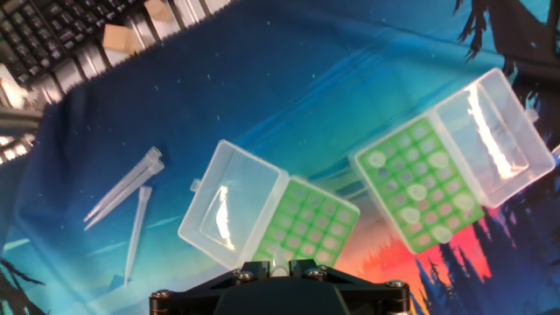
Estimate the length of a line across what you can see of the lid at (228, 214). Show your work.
Physical span ~ 15.8 cm
Edge pixels: (208, 254), (257, 157)
Span in the image = sqrt((257 - 208)**2 + (254 - 157)**2) = 109 px
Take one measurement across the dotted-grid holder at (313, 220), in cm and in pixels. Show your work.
Physical span ~ 8.2 cm
Edge pixels: (273, 217), (341, 250)
Span in the image = sqrt((341 - 273)**2 + (250 - 217)**2) = 76 px
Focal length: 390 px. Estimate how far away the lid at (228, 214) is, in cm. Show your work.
Distance = focal length * physical span / span in the image = 390 * 15.8 / 109 = 56.5 cm
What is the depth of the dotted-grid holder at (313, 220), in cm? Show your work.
Distance = focal length * physical span / span in the image = 390 * 8.2 / 76 = 42.1 cm
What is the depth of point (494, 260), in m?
0.55
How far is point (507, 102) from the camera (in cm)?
45.4
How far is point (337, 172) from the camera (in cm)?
55.9
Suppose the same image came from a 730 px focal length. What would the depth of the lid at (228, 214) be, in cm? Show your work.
Distance = focal length * physical span / span in the image = 730 * 15.8 / 109 = 105.8 cm
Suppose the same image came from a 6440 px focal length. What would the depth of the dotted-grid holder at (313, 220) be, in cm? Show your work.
Distance = focal length * physical span / span in the image = 6440 * 8.2 / 76 = 694.8 cm
